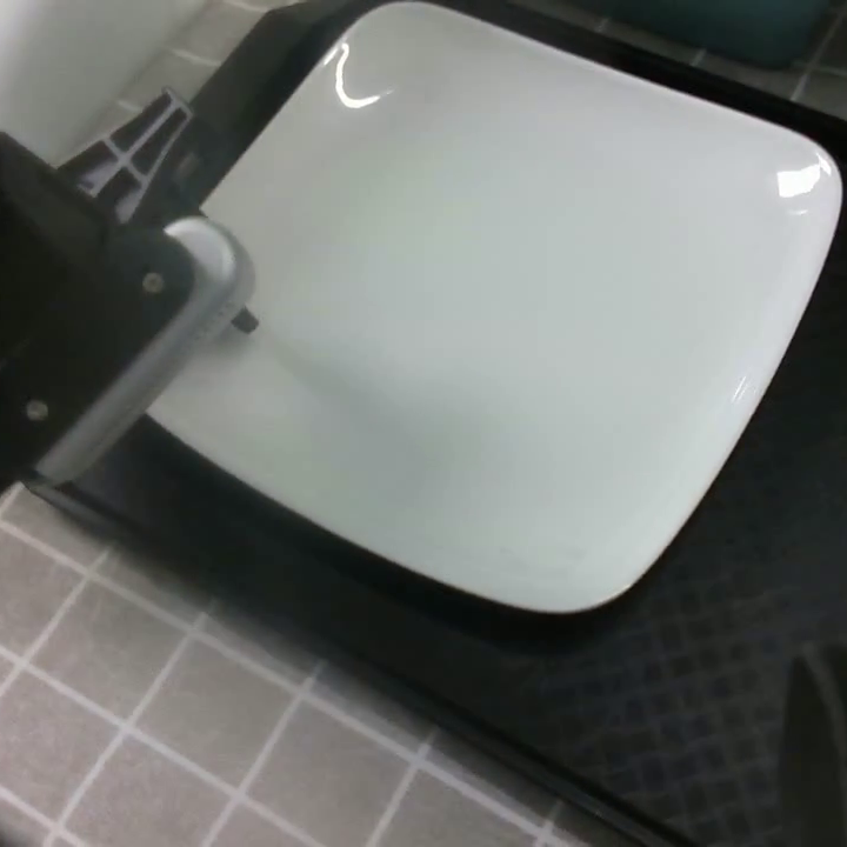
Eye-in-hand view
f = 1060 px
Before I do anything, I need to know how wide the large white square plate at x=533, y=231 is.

24.6cm

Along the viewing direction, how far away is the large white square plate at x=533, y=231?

45.4cm

